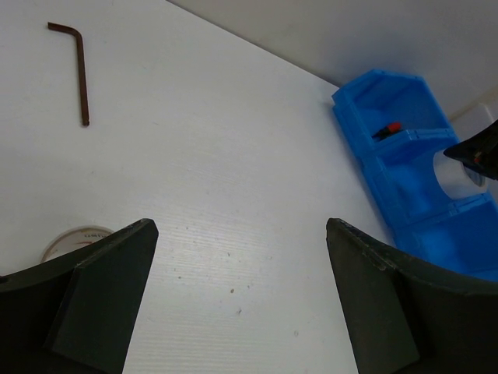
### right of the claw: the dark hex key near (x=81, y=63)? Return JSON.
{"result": false}

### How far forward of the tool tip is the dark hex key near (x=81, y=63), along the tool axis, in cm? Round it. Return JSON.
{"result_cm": 31}

